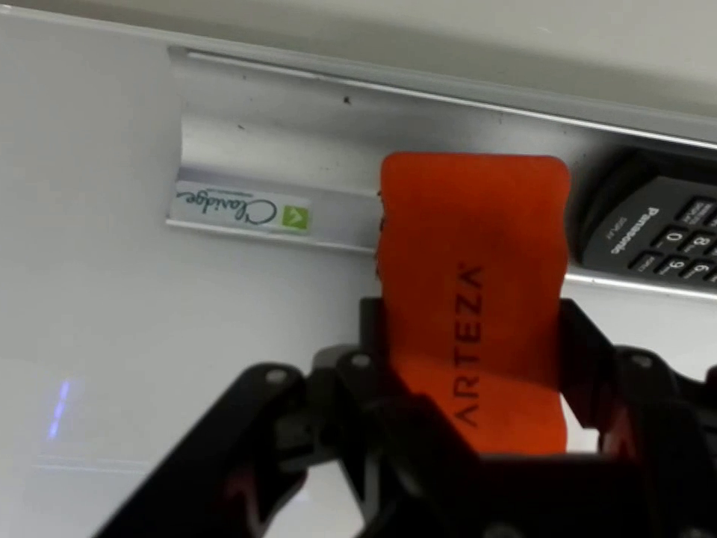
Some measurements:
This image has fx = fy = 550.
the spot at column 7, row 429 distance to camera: 23.0 centimeters.
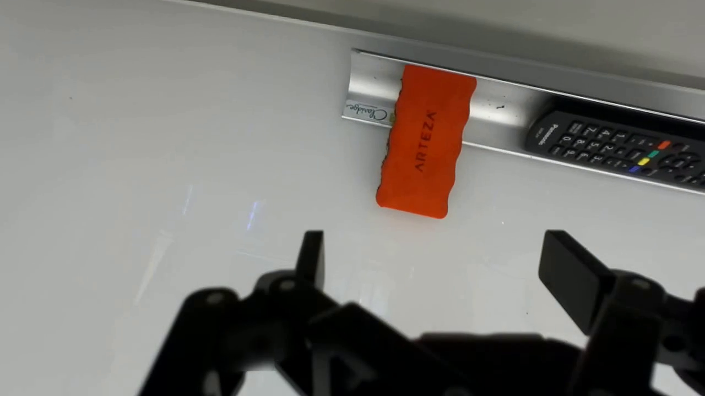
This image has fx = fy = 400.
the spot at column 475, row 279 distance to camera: 33.9 centimeters.
